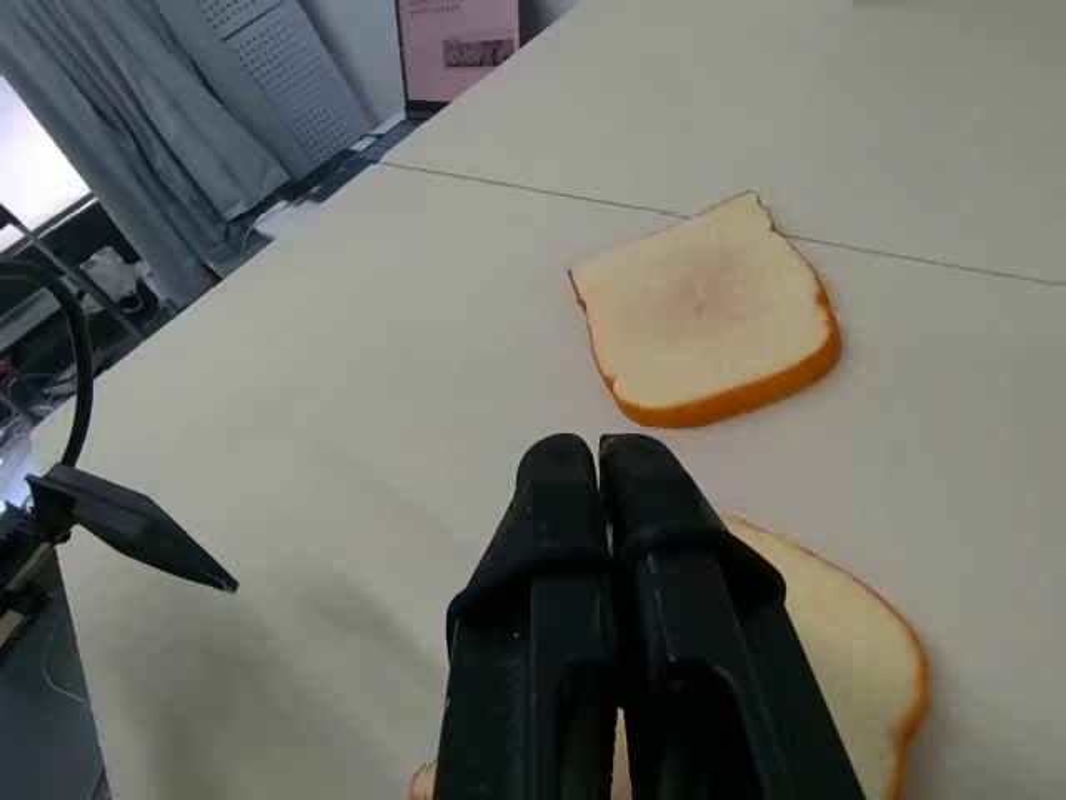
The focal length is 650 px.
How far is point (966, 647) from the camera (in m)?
0.186
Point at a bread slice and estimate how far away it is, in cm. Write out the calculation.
Pixel: (712, 324)
Edges: (598, 367), (813, 273)
Span in the image = √((813 - 598)² + (367 - 273)²) = 235 px
Real span ≈ 10.6 cm
Depth = focal length · real span / span in the image = 650 · 10.6 / 235 = 29.3 cm
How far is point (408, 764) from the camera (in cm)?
22.6
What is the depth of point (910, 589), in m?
0.201
